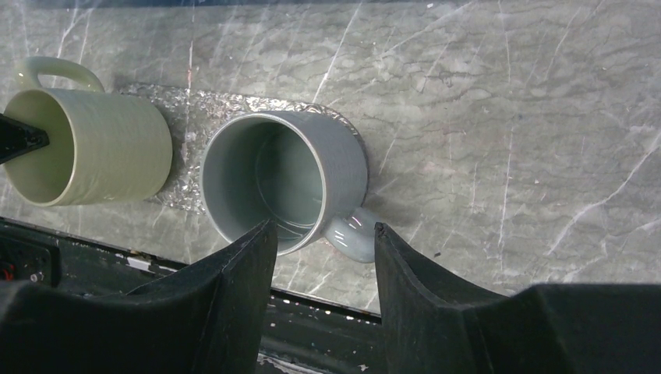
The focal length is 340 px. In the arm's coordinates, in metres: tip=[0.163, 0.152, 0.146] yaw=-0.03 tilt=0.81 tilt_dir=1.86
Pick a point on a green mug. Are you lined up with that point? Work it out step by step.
Green mug: pixel (104, 161)
Where the gripper would land if lowered straight down: (383, 190)
Gap right in the image ≈ -0.205 m
Gap up in the image ≈ 0.026 m
Image right, in the arm's axes = (cos(yaw), sin(yaw)) = (cos(-0.03), sin(-0.03)) = (1.000, -0.030)
Image up, in the arm's axes = (-sin(yaw), cos(yaw)) = (0.030, 1.000)
Move = gap right × image right + gap up × image up = -0.205 × (1.000, -0.030) + 0.026 × (0.030, 1.000) = (-0.204, 0.032) m
Goal = tip + move = (0.163, 0.152) + (-0.204, 0.032) = (-0.041, 0.184) m
Distance to move = √((-0.204)² + 0.032²) = 0.206 m
Lined up (within 0.02 m)? 0.206 ≥ 0.02, so no
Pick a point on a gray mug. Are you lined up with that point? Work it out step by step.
Gray mug: pixel (283, 173)
Where the gripper would land if lowered straight down: (383, 190)
Gap right in the image ≈ -0.084 m
Gap up in the image ≈ 0.014 m
Image right, in the arm's axes = (cos(yaw), sin(yaw)) = (cos(-0.03), sin(-0.03)) = (1.000, -0.030)
Image up, in the arm's axes = (-sin(yaw), cos(yaw)) = (0.030, 1.000)
Move = gap right × image right + gap up × image up = -0.084 × (1.000, -0.030) + 0.014 × (0.030, 1.000) = (-0.084, 0.017) m
Goal = tip + move = (0.163, 0.152) + (-0.084, 0.017) = (0.079, 0.169) m
Distance to move = √((-0.084)² + 0.017²) = 0.086 m
Lined up (within 0.02 m)? 0.086 ≥ 0.02, so no
